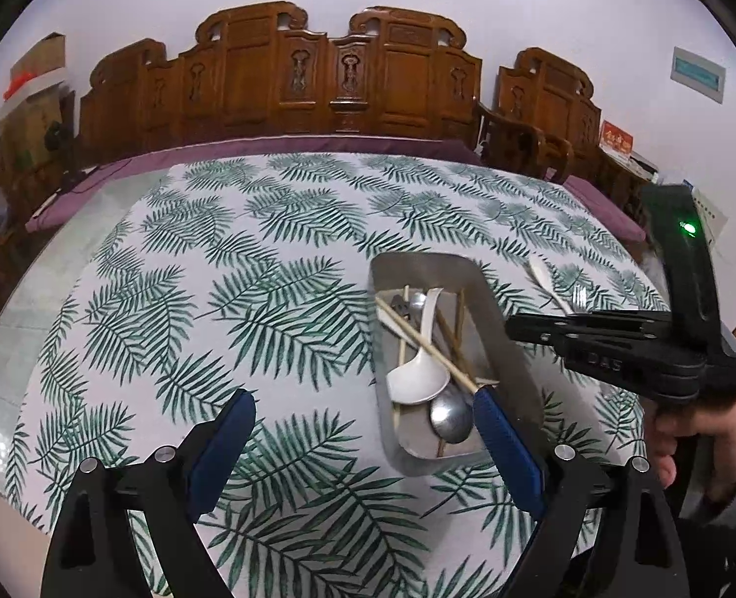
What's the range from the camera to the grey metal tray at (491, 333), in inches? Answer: 11.4 in
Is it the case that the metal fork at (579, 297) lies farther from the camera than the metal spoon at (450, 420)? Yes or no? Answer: Yes
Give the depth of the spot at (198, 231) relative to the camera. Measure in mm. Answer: 411 mm
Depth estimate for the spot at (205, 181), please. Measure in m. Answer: 0.544 m
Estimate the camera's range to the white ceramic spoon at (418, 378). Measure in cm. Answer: 24.9 cm
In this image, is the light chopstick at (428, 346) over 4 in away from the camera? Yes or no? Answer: Yes
